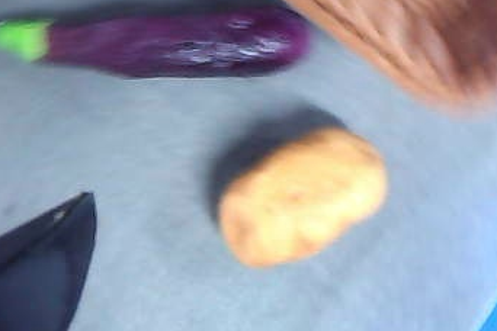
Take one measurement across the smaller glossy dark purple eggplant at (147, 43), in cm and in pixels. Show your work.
Physical size ≈ 3.2 cm
Edges: (146, 16), (149, 76)
Size in the image = √((149 − 146)² + (76 − 16)²) = 60 px
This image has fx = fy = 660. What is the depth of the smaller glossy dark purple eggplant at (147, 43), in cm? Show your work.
Depth = focal length × physical size ÷ size in the image = 660 × 3.2 ÷ 60 = 35.2 cm
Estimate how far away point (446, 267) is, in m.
0.40
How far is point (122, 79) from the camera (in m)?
0.38
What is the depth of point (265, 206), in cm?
32.9
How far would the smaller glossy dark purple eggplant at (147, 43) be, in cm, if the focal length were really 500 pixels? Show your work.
Depth = focal length × physical size ÷ size in the image = 500 × 3.2 ÷ 60 = 26.7 cm
